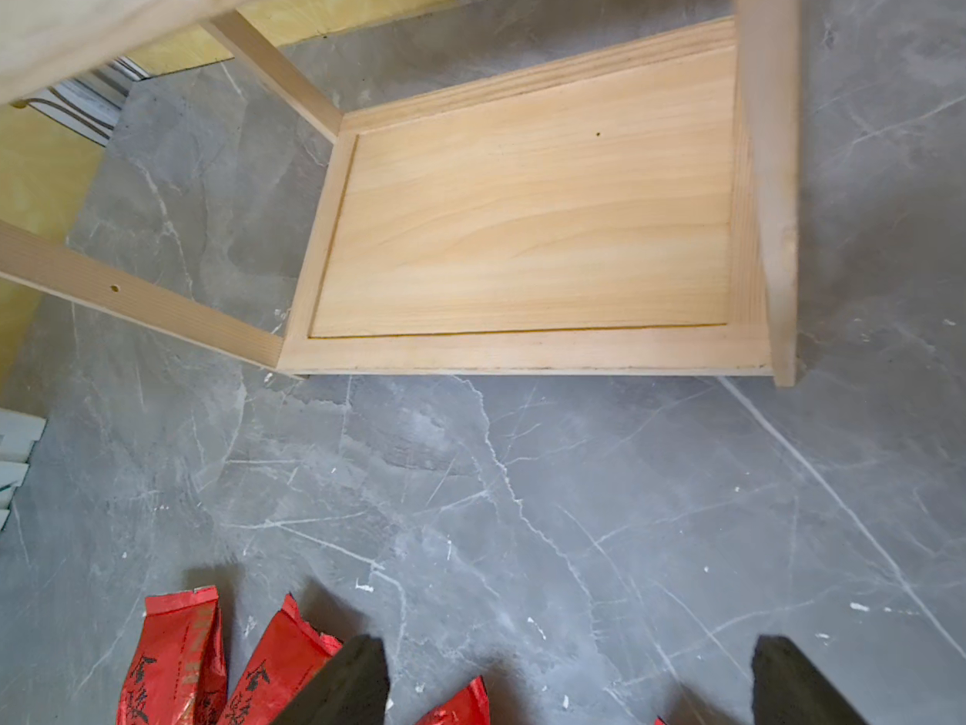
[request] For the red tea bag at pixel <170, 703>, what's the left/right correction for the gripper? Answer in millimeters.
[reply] left by 221
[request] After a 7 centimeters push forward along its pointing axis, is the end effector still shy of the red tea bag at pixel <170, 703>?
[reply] Yes
